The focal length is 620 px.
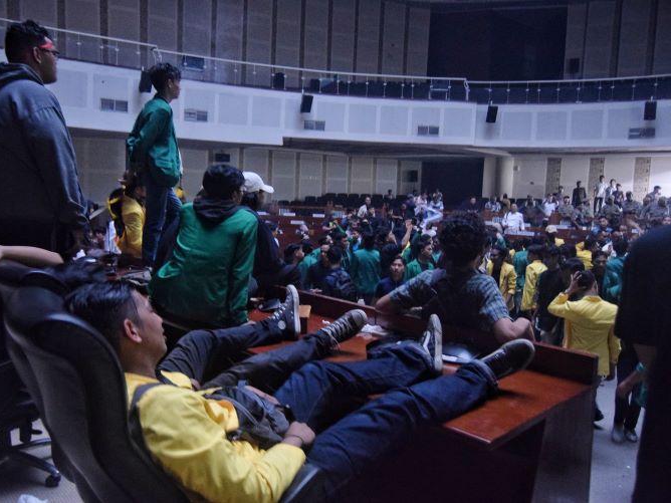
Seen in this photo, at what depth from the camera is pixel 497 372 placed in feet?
8.27

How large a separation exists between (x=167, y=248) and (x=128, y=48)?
1411cm

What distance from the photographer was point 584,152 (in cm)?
2015

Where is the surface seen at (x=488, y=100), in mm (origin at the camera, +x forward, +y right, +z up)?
(19024, 4674, 4600)

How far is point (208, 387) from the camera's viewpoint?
2.33 meters

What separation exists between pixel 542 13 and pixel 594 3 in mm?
1699

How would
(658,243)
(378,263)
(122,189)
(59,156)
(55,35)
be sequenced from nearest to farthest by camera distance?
(658,243), (59,156), (122,189), (378,263), (55,35)

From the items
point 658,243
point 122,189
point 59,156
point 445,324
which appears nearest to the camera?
point 658,243

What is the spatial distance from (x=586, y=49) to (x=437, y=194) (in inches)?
287

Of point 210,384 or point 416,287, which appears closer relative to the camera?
point 210,384

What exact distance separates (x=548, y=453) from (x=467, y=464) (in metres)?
0.37

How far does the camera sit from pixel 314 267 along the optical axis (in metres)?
6.20

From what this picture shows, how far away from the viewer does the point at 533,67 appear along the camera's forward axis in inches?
903

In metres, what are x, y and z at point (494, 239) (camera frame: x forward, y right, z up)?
(7.47, 1.91, 0.14)

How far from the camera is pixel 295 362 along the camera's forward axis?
2.68 m

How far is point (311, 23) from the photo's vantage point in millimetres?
21629

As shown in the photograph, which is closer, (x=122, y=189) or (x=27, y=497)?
(x=27, y=497)

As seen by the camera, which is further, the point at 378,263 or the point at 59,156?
the point at 378,263

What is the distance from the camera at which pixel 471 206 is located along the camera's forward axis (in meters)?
20.0

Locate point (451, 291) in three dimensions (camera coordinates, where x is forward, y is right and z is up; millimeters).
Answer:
(2885, 537, -186)

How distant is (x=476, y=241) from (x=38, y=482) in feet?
7.72

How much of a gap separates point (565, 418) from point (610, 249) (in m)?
6.99

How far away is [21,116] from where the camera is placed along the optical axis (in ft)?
7.56
